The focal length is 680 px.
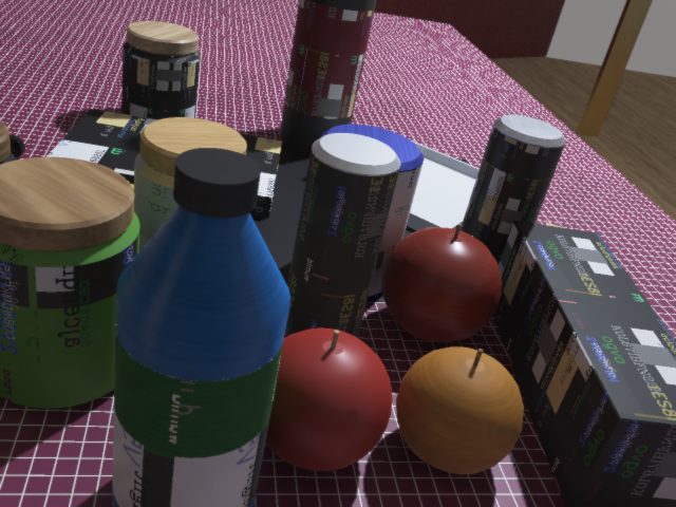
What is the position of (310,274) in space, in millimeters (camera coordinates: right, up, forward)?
(-17, -13, 412)

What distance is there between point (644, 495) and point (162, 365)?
0.264 metres

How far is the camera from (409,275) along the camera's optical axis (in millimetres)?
437

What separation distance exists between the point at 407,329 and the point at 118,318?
0.240 meters

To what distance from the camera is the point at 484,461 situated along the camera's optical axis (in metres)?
0.346

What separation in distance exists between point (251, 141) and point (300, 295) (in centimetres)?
28.9

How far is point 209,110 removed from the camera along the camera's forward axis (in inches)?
30.50

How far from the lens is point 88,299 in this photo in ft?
1.074

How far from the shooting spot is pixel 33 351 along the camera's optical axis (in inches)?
13.08

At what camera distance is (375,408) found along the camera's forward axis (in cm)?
33.1

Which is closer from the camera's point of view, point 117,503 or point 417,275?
point 117,503

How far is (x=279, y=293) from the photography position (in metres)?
0.261

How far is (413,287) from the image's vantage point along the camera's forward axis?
434 mm

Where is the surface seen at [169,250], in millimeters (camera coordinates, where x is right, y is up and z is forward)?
(-60, 1, 241)

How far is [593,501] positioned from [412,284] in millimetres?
160

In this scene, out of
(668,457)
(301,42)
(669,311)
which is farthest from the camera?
(301,42)

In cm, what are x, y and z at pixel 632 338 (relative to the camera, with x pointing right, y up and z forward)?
(16.9, -4.9, 38.9)

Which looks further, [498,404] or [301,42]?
[301,42]

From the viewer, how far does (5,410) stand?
354mm

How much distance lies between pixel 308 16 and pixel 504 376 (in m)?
0.439

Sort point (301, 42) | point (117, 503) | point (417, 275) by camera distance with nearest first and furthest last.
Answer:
point (117, 503) < point (417, 275) < point (301, 42)

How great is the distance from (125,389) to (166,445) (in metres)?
0.027
